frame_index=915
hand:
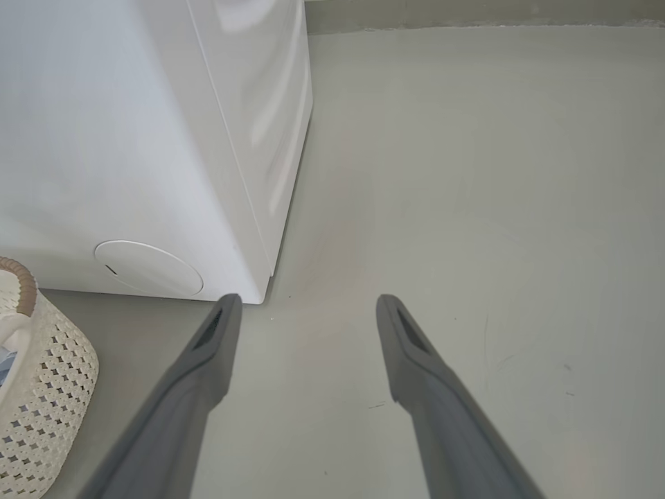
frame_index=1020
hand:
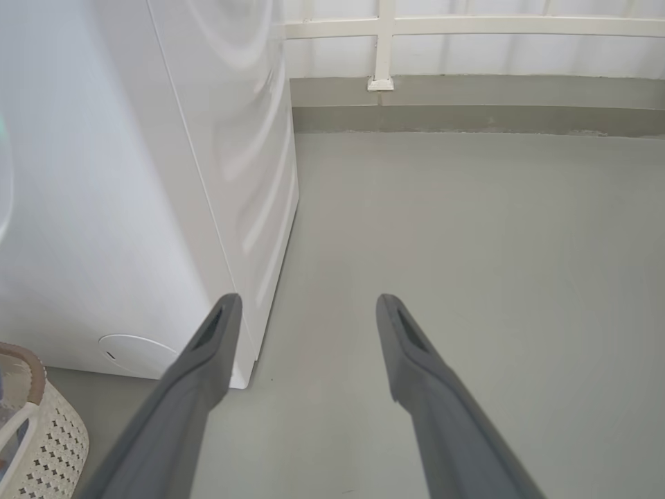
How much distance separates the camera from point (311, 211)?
0.669 meters.

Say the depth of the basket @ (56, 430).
0.299 meters.

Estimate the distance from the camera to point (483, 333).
0.472 meters.

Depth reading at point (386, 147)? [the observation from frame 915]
0.535 meters.

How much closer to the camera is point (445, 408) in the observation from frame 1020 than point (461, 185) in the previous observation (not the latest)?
0.408 meters.

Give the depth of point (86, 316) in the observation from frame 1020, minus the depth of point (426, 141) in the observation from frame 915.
-0.229 meters.

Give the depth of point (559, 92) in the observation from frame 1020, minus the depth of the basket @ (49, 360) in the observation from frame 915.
0.606 meters.

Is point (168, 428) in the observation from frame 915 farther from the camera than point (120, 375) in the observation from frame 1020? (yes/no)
No.

